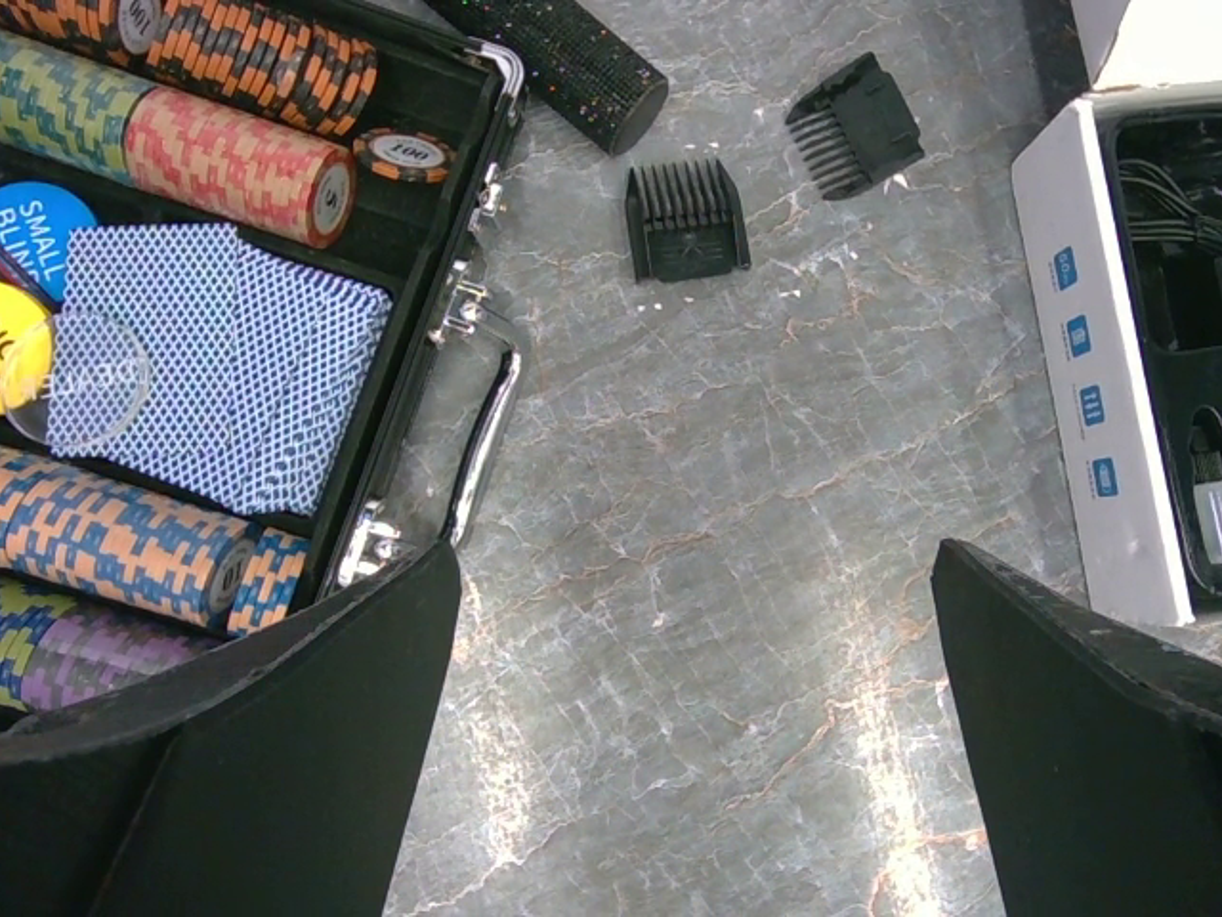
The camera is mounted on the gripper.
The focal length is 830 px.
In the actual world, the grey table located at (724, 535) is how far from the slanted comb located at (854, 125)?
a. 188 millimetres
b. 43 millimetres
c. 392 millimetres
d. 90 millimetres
a.
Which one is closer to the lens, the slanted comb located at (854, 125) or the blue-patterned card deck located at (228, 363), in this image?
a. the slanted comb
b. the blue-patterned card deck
b.
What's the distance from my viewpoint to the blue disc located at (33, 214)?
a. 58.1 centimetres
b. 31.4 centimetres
b.
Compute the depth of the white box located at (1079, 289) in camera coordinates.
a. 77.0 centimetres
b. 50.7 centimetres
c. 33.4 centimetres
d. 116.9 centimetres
c.
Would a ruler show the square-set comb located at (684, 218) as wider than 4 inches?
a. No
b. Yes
a.
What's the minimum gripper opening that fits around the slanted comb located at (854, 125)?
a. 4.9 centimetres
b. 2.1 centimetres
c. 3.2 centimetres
a.
